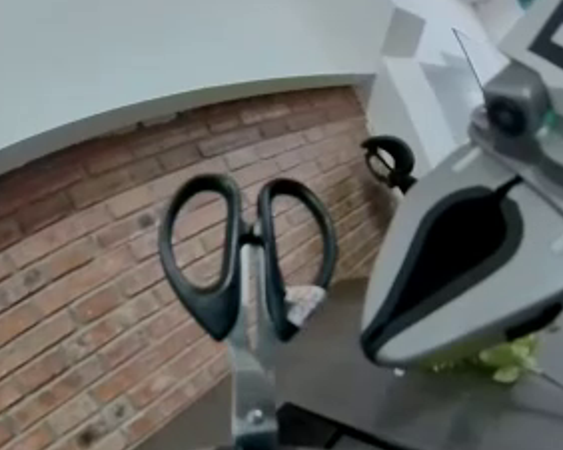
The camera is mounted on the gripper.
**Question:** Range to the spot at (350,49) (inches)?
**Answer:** about 48.5 inches

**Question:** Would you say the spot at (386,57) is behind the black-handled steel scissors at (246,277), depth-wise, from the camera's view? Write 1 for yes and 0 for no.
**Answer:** 1

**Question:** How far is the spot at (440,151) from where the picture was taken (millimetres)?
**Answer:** about 1390 millimetres

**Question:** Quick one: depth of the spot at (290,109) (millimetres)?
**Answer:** about 1101 millimetres

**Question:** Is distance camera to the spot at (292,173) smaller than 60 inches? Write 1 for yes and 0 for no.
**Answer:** 1

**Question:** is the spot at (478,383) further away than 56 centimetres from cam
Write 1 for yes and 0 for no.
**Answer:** 0

